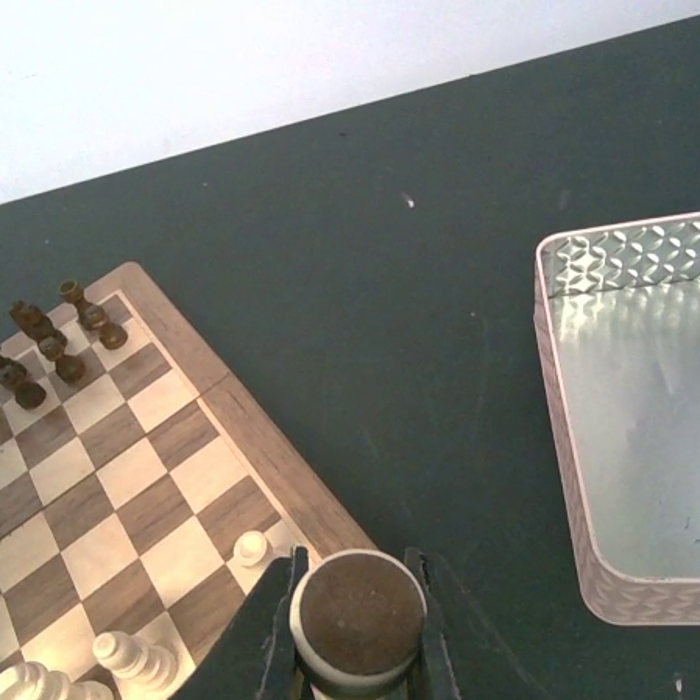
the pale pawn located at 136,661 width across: 1.4 cm
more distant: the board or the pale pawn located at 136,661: the board
